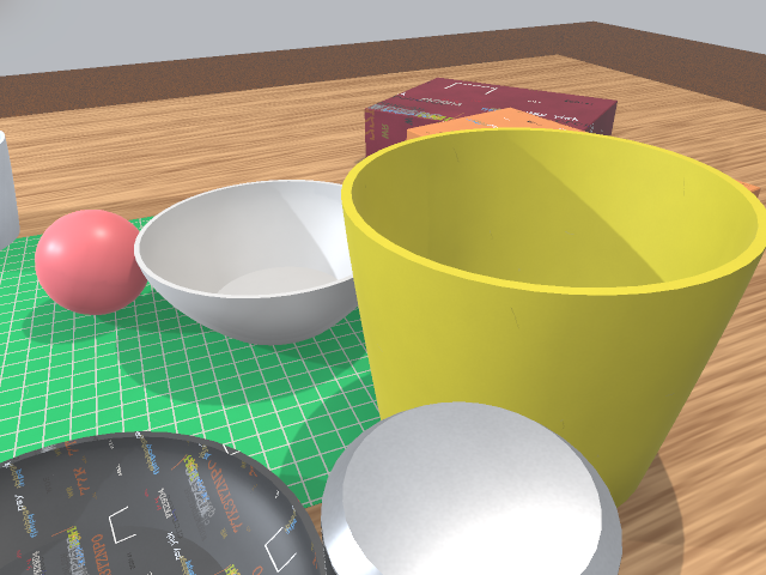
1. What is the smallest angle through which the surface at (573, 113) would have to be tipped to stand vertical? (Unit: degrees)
90
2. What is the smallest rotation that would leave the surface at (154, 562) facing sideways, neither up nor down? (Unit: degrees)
90
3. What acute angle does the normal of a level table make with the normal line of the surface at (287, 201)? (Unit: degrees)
66
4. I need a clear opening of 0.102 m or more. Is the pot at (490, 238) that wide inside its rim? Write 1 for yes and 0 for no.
1
